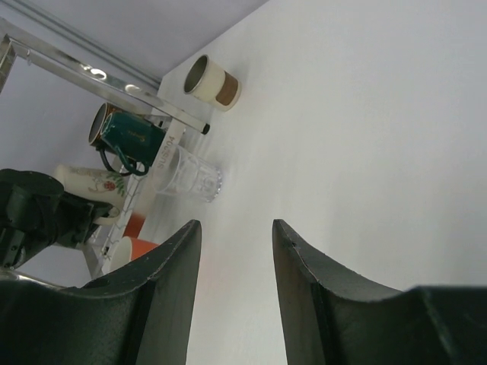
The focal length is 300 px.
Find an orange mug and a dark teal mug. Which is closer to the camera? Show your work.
Orange mug: at (131, 247), depth ~ 44.1 cm
Dark teal mug: at (132, 137), depth ~ 56.6 cm
Depths: 44.1 < 56.6
Answer: orange mug
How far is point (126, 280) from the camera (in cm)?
7.6
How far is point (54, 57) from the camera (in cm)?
47.6
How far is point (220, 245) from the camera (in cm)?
44.9
